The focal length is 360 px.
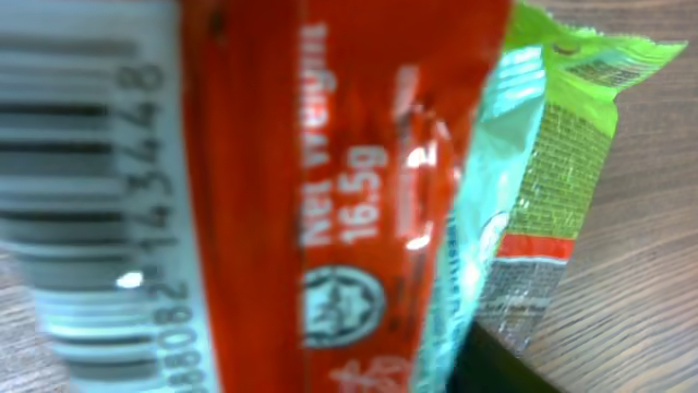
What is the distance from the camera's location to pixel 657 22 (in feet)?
0.479

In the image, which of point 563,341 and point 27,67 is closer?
point 27,67

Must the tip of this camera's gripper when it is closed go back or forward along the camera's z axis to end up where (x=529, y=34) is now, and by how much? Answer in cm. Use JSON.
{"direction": "forward", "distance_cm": 2.5}

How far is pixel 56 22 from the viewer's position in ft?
0.248

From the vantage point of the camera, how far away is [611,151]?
0.158m

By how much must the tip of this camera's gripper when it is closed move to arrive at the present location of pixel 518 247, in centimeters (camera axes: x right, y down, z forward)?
(7.4, -1.2, 5.6)

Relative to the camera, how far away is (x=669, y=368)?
0.809ft

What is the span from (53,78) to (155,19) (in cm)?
2.5

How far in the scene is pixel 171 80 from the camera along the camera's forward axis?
0.082 meters

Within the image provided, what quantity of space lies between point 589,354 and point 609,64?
15.7cm

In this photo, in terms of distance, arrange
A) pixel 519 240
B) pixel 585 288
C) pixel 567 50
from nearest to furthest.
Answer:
pixel 567 50, pixel 519 240, pixel 585 288

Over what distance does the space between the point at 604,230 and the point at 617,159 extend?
35mm

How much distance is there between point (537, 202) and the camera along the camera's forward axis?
0.148 meters

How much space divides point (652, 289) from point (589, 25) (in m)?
0.167

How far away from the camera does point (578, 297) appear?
0.588ft

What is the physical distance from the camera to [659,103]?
16.2cm

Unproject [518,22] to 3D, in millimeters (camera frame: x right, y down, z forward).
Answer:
(56, -58, 117)

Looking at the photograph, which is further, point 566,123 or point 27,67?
point 566,123

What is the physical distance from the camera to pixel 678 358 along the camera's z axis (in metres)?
0.249

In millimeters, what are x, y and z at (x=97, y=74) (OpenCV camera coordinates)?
(-57, -28, 80)

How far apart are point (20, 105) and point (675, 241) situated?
292 millimetres

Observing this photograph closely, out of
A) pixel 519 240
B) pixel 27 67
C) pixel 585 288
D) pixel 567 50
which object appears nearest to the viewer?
pixel 27 67

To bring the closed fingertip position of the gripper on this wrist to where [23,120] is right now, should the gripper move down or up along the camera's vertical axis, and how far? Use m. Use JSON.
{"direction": "up", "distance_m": 0.050}

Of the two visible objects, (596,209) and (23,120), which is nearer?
(23,120)

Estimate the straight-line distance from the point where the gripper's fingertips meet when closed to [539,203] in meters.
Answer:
0.102

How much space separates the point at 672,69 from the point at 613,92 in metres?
0.038

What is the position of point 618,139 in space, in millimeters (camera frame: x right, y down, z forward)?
(121, -26, 158)
